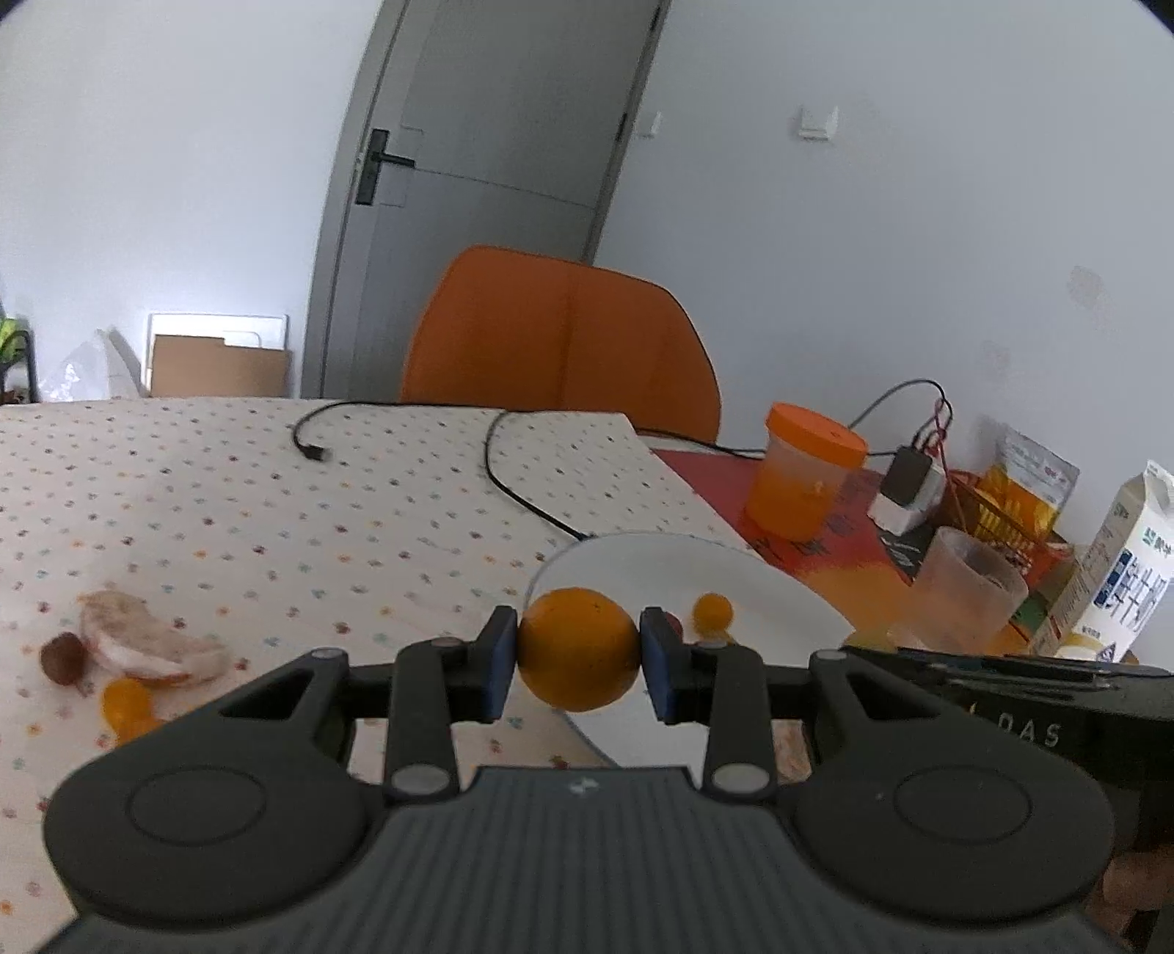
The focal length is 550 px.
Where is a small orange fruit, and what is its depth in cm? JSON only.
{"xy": [577, 641], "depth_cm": 12.8}
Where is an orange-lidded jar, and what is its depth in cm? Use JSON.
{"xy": [813, 452], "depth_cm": 44.1}
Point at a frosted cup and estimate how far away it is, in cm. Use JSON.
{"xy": [968, 591], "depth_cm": 28.9}
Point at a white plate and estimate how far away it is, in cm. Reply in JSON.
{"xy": [637, 571], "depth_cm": 32.4}
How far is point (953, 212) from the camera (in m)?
0.668
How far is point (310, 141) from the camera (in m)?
1.171
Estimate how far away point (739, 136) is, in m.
1.103
